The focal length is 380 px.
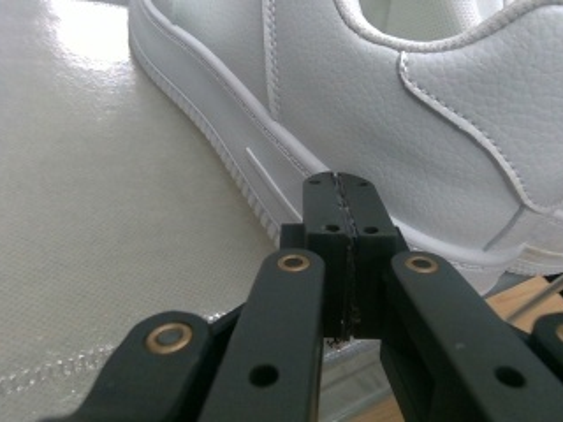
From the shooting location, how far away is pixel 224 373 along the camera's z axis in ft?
0.172

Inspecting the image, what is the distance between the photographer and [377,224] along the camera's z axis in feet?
0.288

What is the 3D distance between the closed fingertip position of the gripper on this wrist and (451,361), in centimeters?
6.2

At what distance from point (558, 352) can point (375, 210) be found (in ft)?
0.163

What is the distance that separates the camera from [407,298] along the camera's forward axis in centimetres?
6.6

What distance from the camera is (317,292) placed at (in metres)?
0.068

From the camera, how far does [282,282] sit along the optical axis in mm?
71

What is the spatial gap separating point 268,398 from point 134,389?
18mm

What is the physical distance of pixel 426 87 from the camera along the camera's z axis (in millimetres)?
100

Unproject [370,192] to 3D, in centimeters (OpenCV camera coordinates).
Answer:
(2.5, -0.5, 10.6)

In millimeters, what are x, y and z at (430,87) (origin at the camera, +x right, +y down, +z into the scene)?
(40, -34, 100)

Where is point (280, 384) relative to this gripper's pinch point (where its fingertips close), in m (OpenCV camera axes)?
(-0.013, 0.027, -0.057)

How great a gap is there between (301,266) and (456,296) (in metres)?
0.029

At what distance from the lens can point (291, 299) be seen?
2.60 inches

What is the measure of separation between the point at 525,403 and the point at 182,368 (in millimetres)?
45

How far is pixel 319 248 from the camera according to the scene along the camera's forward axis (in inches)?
3.34

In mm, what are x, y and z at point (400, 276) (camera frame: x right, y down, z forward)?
(22, 12, 70)

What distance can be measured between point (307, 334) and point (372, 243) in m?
0.032

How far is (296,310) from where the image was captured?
63 mm
